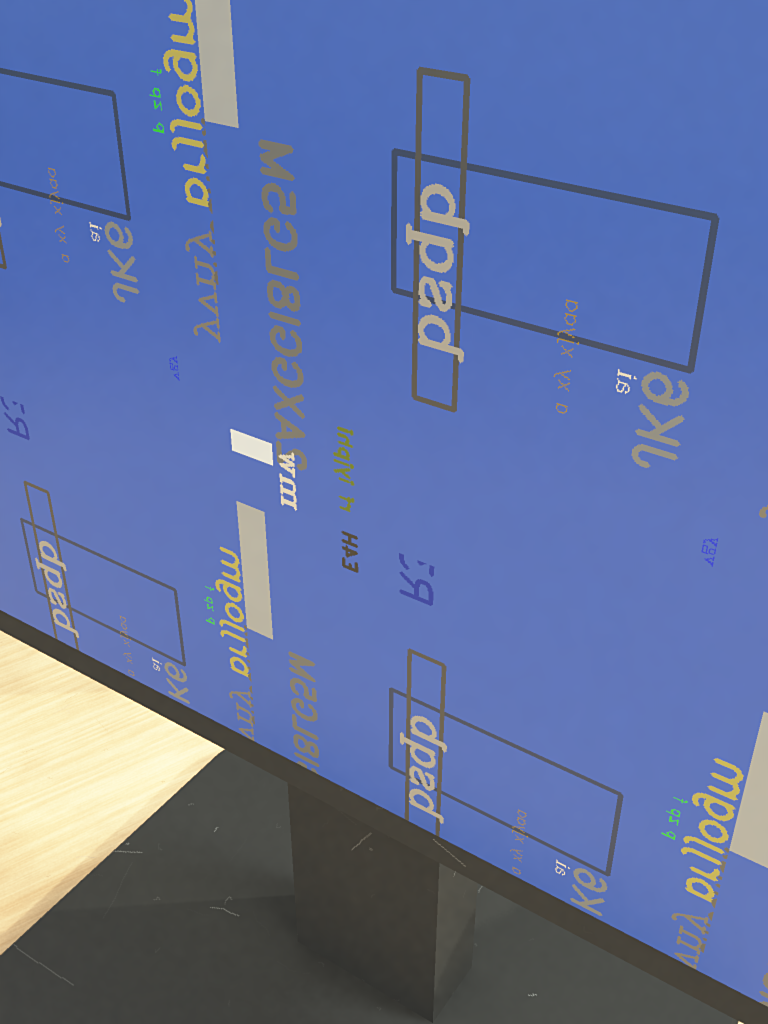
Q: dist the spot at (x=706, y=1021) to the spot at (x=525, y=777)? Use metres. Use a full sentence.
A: The Euclidean distance from the spot at (x=706, y=1021) to the spot at (x=525, y=777) measures 0.16m.
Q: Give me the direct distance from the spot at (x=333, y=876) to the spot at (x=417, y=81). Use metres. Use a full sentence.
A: Going straight from the spot at (x=333, y=876) to the spot at (x=417, y=81) covers 0.25m.
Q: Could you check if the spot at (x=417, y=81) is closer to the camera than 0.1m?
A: nope
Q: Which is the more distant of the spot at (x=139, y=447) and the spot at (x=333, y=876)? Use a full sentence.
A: From the camera's viewpoint, the farther of the spot at (x=139, y=447) and the spot at (x=333, y=876) is the spot at (x=333, y=876).
